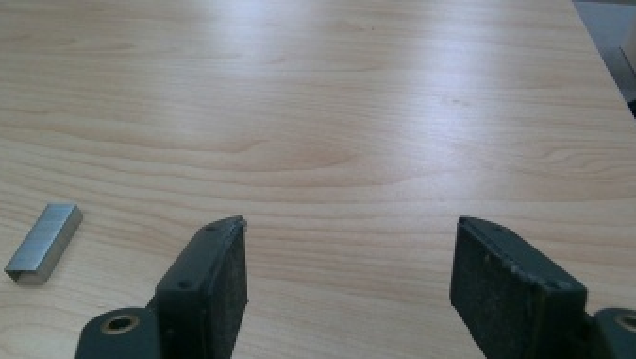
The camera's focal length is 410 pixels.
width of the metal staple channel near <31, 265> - 1.6 cm
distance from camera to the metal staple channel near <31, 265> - 15.5 cm
